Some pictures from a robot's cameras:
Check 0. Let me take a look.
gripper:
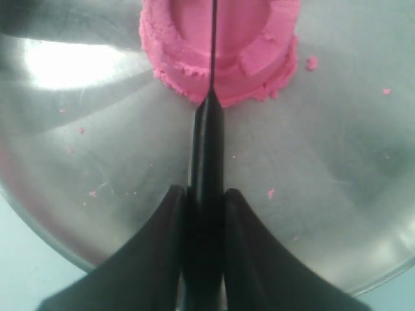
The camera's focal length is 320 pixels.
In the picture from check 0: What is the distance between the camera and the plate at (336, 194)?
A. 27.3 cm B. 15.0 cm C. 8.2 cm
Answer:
B
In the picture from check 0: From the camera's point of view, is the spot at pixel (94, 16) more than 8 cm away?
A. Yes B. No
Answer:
A
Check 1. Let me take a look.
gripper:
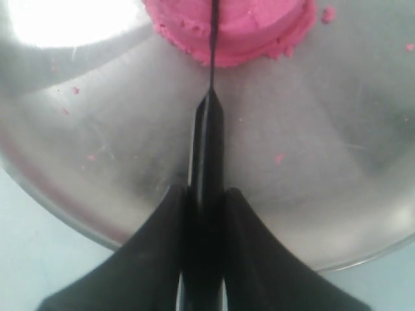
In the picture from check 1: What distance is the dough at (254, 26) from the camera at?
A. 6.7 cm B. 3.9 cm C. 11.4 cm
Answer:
C
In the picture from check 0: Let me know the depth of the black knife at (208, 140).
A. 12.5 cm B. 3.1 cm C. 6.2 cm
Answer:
A
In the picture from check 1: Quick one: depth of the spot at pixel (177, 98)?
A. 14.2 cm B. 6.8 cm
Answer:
A
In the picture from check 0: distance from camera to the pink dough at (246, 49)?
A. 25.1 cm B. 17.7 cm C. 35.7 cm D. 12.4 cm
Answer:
D
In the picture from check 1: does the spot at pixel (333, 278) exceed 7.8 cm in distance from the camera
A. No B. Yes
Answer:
B
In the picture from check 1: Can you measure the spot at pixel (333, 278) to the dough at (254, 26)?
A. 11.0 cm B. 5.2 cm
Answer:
A
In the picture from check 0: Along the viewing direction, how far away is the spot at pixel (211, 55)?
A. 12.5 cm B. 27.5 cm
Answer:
A
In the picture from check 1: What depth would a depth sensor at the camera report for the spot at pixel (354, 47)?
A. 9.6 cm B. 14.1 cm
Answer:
B
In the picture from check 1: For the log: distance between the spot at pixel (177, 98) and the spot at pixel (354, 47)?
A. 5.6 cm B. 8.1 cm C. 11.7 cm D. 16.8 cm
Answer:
B
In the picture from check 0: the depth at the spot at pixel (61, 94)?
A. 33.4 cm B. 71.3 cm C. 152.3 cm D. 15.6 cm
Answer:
D
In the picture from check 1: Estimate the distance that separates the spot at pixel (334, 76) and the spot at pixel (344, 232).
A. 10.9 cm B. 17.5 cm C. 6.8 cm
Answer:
C
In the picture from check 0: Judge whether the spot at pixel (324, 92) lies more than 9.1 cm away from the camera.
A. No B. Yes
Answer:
B
